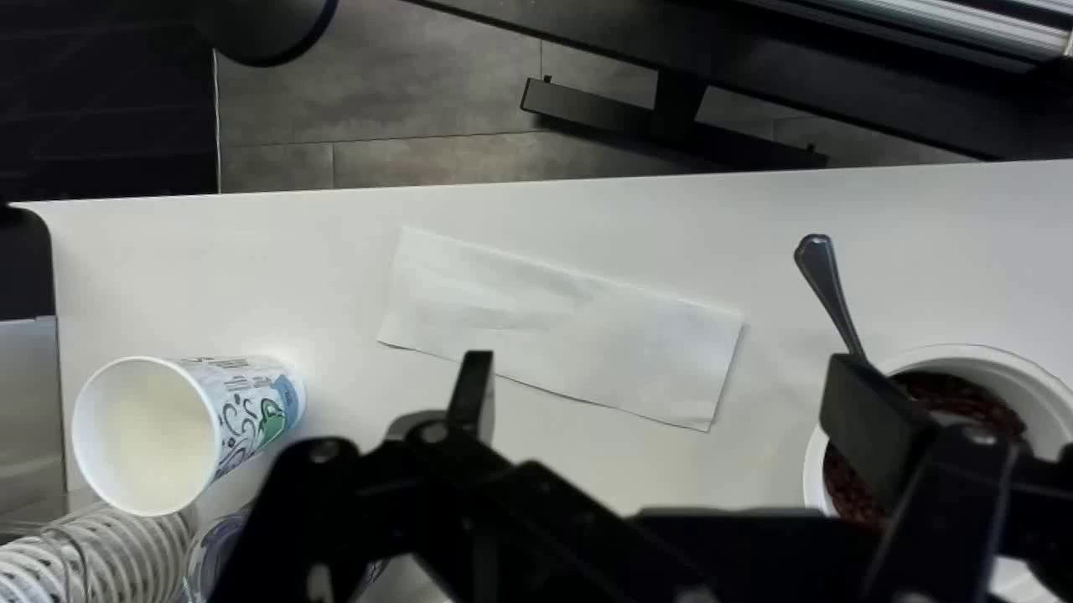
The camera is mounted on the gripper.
object length the white paper sheet at (571,329): 23.1cm.
the white paper sheet at (571,329) width, estimated: 8.2cm.
farther target (the bowl at (1035,401), the single cup at (188,430)): The single cup.
